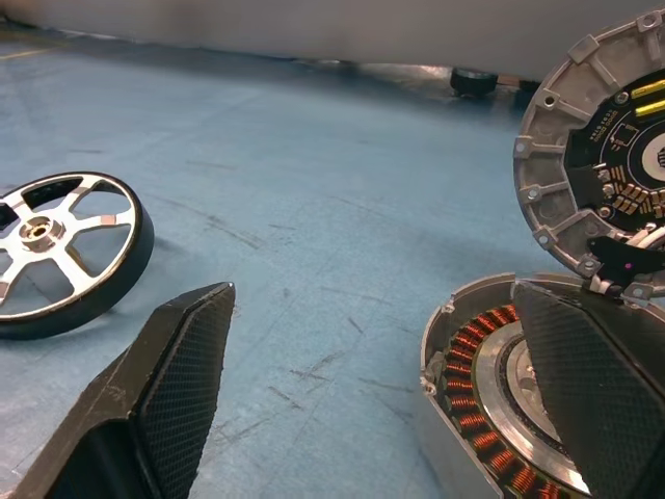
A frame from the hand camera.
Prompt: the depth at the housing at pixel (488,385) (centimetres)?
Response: 13.5

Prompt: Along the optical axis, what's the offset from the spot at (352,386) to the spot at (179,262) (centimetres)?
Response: 5.7

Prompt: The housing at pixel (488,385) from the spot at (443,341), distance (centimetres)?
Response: 2.4

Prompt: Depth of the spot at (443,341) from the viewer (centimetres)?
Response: 15.4

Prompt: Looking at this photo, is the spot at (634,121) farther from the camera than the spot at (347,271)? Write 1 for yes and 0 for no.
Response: 0

